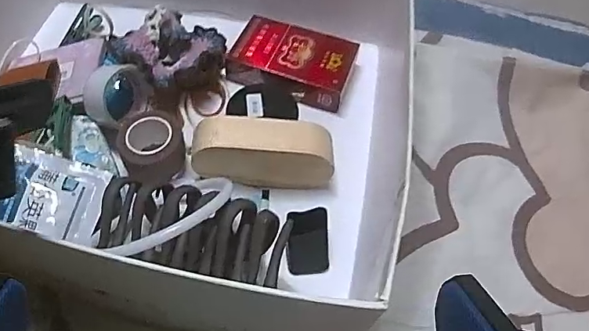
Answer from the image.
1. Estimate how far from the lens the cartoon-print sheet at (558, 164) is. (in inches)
12.3 inches
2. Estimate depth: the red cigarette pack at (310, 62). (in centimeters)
34.2 centimeters
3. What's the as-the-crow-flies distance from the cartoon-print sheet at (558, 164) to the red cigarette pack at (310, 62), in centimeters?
21.1 centimeters
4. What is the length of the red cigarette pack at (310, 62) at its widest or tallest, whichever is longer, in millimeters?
87 millimeters
